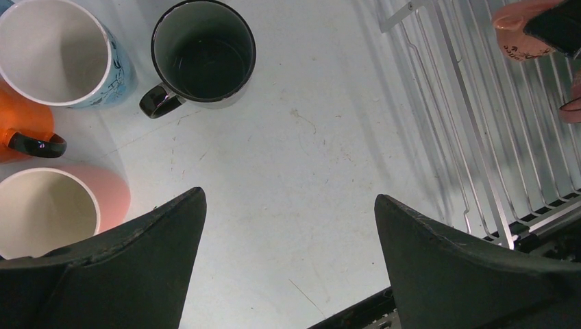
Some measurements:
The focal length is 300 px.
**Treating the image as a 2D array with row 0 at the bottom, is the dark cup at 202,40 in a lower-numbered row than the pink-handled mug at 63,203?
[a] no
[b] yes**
[a] no

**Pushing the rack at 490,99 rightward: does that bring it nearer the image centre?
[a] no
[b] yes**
[a] no

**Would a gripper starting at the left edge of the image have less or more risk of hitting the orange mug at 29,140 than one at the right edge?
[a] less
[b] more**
[b] more

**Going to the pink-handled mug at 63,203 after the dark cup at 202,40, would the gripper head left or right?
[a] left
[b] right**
[a] left

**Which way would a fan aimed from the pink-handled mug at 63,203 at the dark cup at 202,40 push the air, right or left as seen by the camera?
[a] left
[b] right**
[b] right

